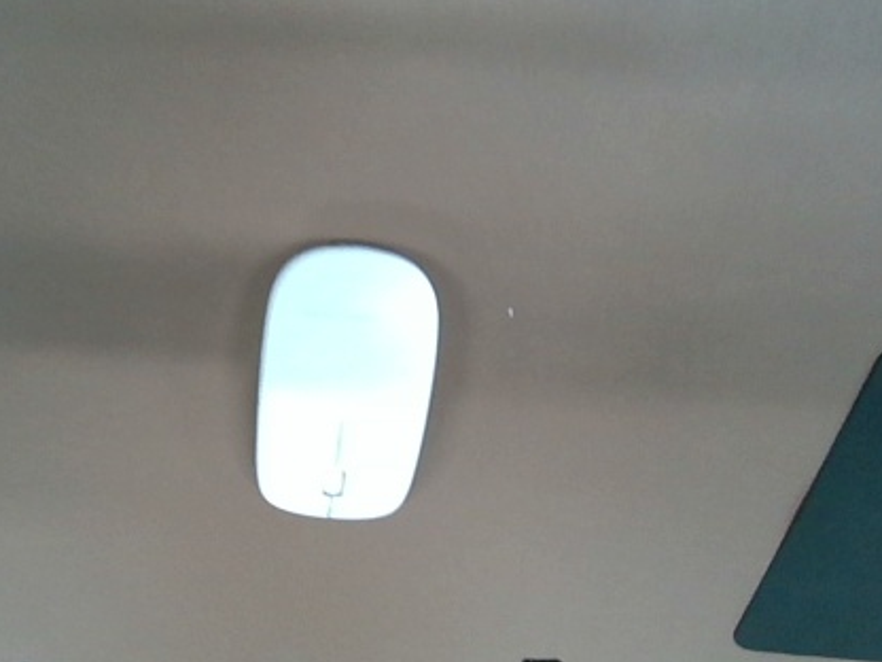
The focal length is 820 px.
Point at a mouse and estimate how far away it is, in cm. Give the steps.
Position in the image: (350, 385)
Edge pixels: (260, 373), (431, 390)
Span in pixels = √((431 - 260)² + (390 - 373)²) = 172 px
Real span ≈ 5.9 cm
Distance = focal length × real span / span in pixels = 820 × 5.9 / 172 = 28.1 cm
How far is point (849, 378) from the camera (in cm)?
29.7
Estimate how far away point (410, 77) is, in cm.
24.5
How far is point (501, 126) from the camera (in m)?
0.252
